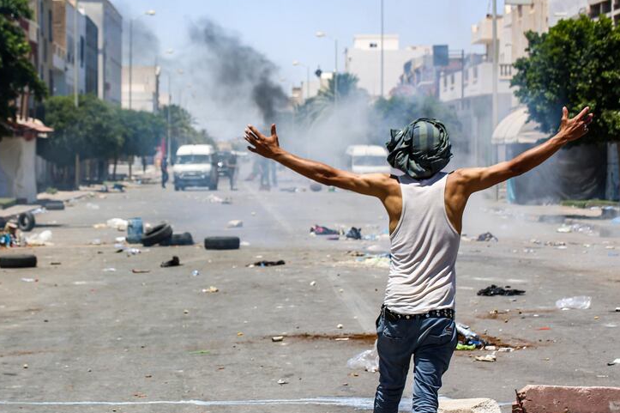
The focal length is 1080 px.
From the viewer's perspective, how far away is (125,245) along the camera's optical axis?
2165 cm

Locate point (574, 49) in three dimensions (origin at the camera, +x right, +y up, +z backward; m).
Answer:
(7.07, 4.18, -28.93)

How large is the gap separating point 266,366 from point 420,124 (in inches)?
164

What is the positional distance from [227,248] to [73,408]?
13.2m

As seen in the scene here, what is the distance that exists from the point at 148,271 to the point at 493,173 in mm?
12284

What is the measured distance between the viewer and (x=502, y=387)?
771cm

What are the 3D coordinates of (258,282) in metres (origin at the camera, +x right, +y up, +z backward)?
(-0.72, -1.05, -15.12)

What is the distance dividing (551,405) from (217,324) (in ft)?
16.8

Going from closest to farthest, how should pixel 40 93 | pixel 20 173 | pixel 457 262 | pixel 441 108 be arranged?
1. pixel 457 262
2. pixel 40 93
3. pixel 20 173
4. pixel 441 108

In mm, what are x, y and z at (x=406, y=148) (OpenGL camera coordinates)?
(445, 270, -5023)

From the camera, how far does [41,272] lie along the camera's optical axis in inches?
661

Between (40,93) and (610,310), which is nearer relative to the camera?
(610,310)

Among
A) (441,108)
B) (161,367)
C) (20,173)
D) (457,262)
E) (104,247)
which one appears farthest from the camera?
(441,108)

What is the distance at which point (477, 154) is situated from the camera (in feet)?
202

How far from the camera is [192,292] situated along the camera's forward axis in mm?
14127

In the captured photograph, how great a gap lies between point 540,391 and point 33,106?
52.9 m

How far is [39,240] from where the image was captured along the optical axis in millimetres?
22725

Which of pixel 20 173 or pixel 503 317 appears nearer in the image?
pixel 503 317

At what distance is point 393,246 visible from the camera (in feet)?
16.6

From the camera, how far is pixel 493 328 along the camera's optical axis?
10.7 m

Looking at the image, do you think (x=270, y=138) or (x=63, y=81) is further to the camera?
(x=63, y=81)

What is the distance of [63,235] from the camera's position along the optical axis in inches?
979

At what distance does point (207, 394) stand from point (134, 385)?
67 centimetres
